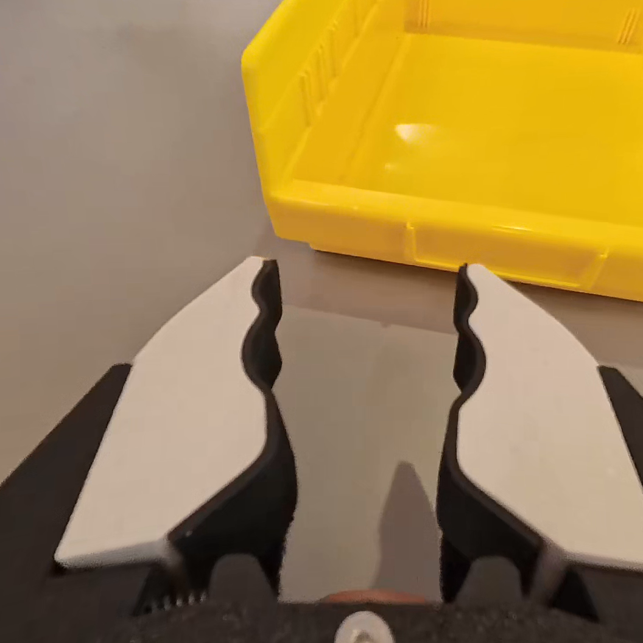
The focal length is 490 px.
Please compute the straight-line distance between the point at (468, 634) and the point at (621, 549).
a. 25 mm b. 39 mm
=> a
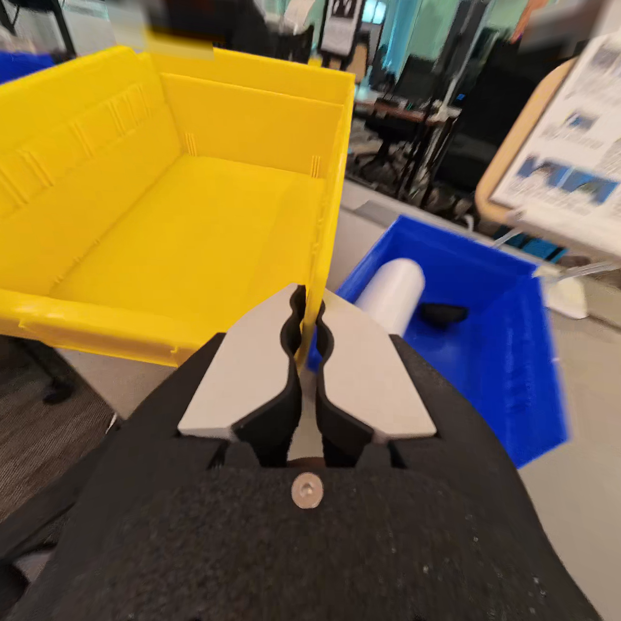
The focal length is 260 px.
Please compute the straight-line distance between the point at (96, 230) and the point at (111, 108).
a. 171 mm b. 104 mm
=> b
